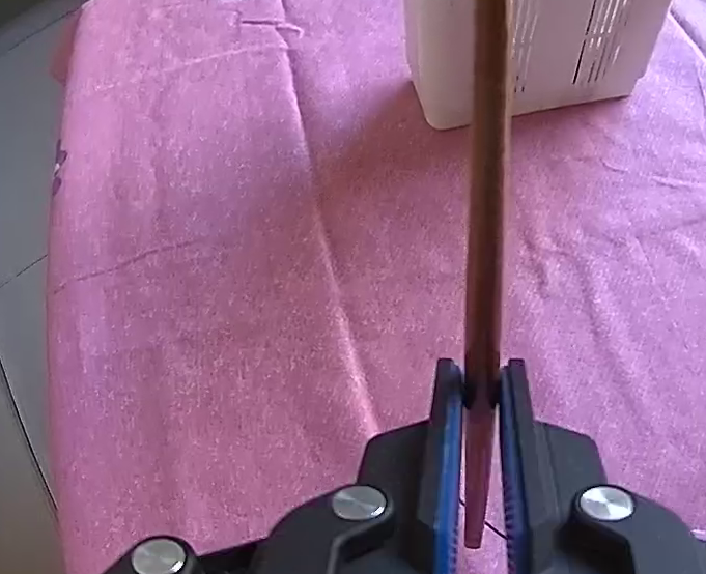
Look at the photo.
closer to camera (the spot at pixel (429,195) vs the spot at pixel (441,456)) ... the spot at pixel (441,456)
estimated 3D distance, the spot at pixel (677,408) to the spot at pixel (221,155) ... 27.4 cm
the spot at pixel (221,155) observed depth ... 35.4 cm
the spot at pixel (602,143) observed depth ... 33.1 cm
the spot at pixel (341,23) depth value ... 39.7 cm
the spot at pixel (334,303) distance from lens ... 30.4 cm
